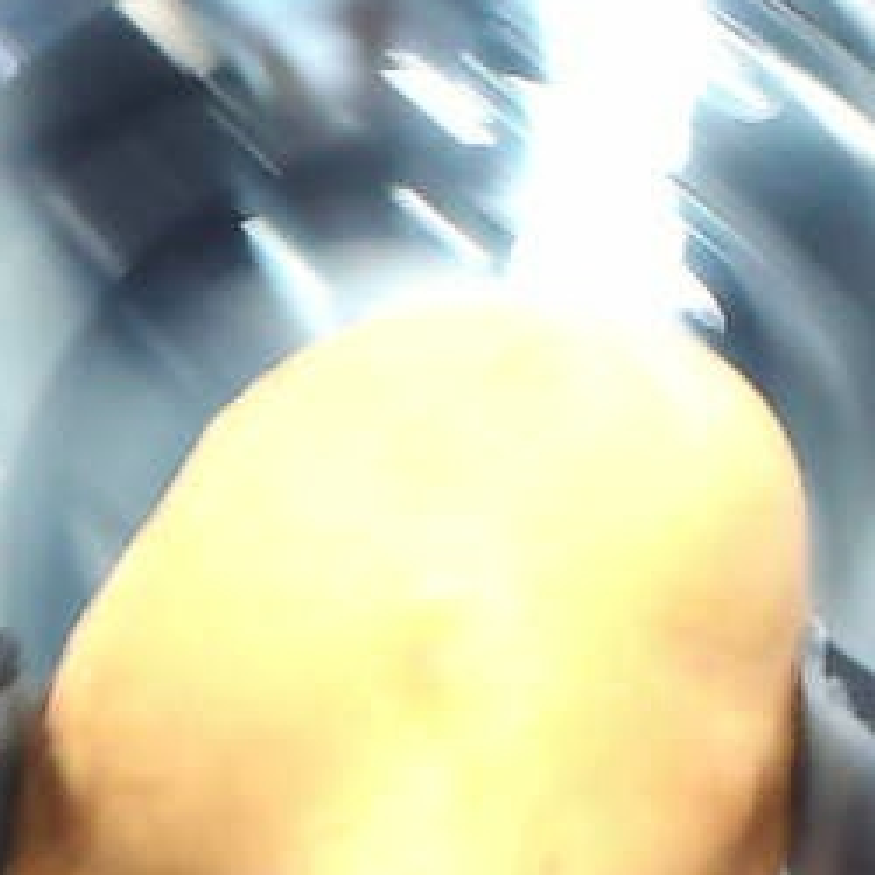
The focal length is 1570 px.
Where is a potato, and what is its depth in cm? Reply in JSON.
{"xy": [407, 778], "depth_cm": 9.9}
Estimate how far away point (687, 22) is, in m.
0.331
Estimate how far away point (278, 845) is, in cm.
9.9
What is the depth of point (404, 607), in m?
0.104
